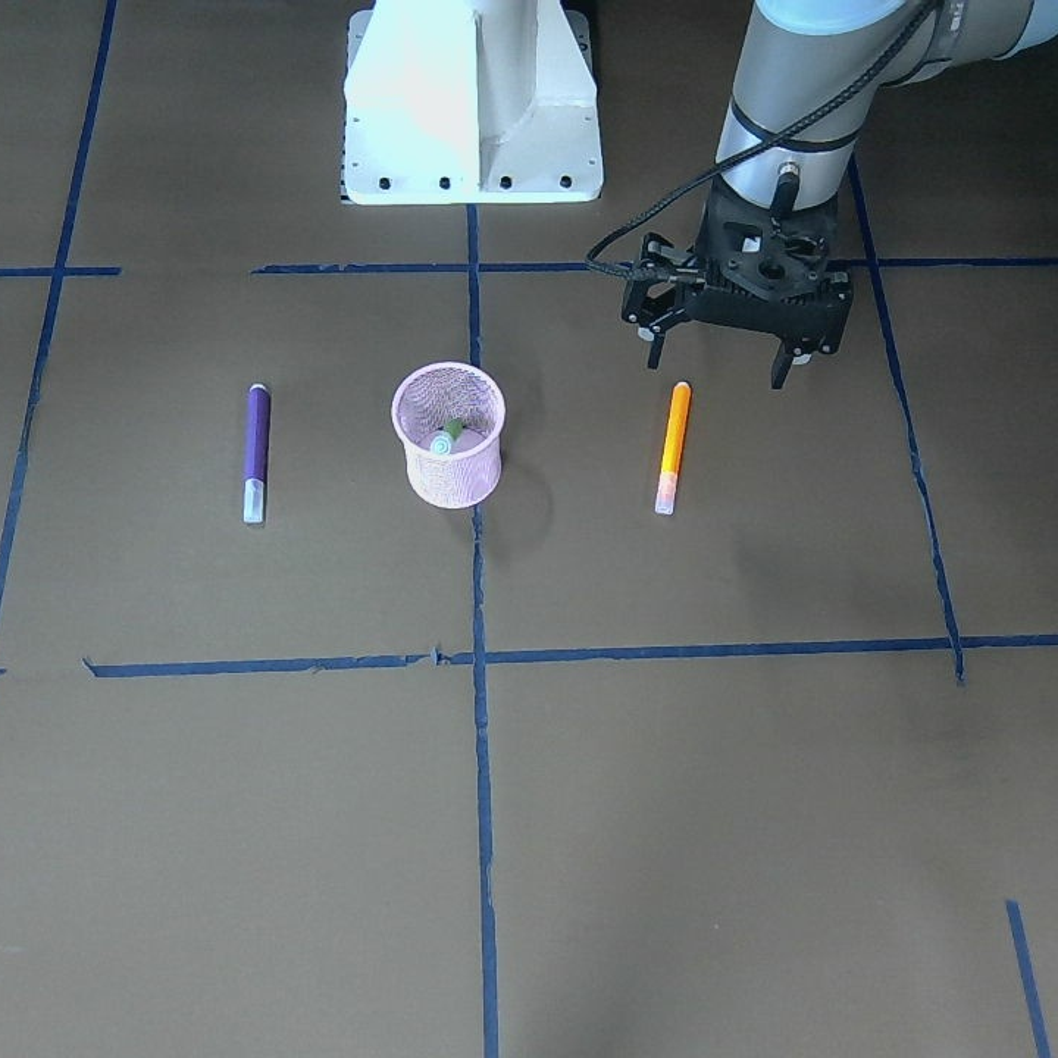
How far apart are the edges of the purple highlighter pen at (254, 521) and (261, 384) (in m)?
0.13
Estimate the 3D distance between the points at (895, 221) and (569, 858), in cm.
72.3
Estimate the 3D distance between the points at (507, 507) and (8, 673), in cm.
42.6
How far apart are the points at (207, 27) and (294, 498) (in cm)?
59.1
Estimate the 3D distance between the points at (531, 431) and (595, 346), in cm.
11.2
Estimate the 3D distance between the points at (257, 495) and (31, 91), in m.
0.55
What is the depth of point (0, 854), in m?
0.76
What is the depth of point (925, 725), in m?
0.83
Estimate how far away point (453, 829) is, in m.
0.78
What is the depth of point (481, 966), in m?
0.74
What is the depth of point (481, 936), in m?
0.75
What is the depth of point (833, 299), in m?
0.57
